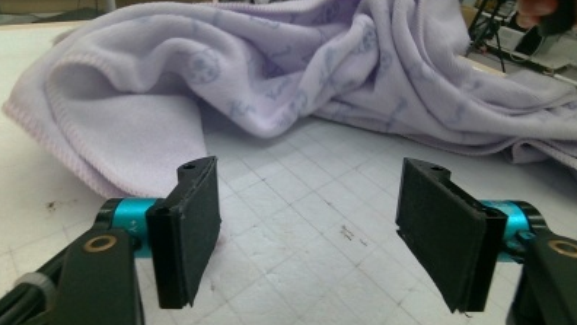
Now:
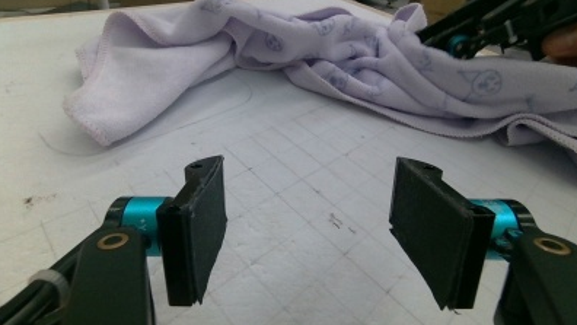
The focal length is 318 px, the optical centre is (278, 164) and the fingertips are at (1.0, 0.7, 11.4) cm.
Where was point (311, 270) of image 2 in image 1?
[324, 280]
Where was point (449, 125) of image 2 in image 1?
[456, 142]
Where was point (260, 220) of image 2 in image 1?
[274, 230]
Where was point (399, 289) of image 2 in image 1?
[410, 301]
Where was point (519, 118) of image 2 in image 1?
[524, 139]
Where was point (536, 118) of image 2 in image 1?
[541, 139]
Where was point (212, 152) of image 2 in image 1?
[225, 162]
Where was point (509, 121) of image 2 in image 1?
[514, 141]
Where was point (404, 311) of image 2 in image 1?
[415, 322]
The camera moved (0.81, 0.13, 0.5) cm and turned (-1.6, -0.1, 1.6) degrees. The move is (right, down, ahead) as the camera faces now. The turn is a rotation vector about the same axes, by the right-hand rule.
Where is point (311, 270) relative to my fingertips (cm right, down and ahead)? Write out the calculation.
Match in image 1: (324, 280)
Lens distortion: small
Corrected for the turn = (324, 280) rotated by (1.6, 0.1, -1.6) degrees = (327, 269)
Parallax in x = 327 − 311 = 16 px
Pixels from centre = 327 − 278 = 49 px
Depth = (focal length × move right − pixels from centre × move ahead) / parallax = (318 × 0.81 − 49 × 0.5) / 16 = (257.58 − 24.5) / 16 = 233.08 / 16 = 14.6 cm
Right of the camera = (x − centre x) × depth / focal length = (311 − 278) × 14.6 / 318 = 1.5 cm
Down from the camera = (y − centre y) × depth / focal length = (270 − 164) × 14.6 / 318 = 4.9 cm
From the fingertips = (right, down, depth) − fingertips = (1.5, 4.9, 14.6) − (1.0, 0.7, 11.4) = (0.5, 4.2, 3.2) cm
Would the fingertips close on that exact spot? no
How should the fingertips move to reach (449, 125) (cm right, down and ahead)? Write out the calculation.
Match in image 1: (456, 142)
Lens distortion: small
Corrected for the turn = (456, 142) rotated by (1.6, 0.1, -1.6) degrees = (456, 128)
Parallax in x = 456 − 449 = 7 px, too small to triangulate
Depth ≈ 24.5 cm
Right of the camera ≈ 13.3 cm
Down from the camera ≈ -3.1 cm
From the fingertips = (right, down, depth) − fingertips = (13.3, -3.1, 24.5) − (1.0, 0.7, 11.4) = (12.3, -3.8, 13.1) cm
Would the fingertips close on that exact spot? no
